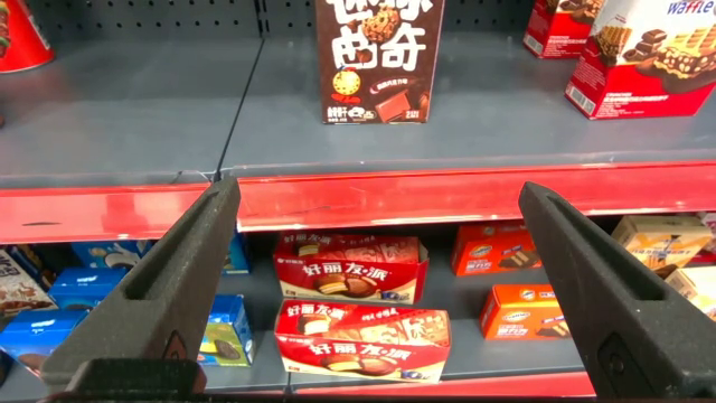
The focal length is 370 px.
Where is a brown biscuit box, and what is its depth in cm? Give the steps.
Position in the image: (378, 34)
Edge pixels: (319, 61), (435, 61)
Span in pixels = 435 - 319 = 116 px
Physical span ~ 9.0 cm
Distance from the camera = focal length * physical span / span in pixels = 370 * 9.0 / 116 = 28.7 cm
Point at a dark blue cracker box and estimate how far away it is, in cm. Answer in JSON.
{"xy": [38, 330], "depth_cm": 48.9}
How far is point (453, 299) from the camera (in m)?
0.667
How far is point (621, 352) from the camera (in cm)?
7.6
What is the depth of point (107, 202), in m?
0.272
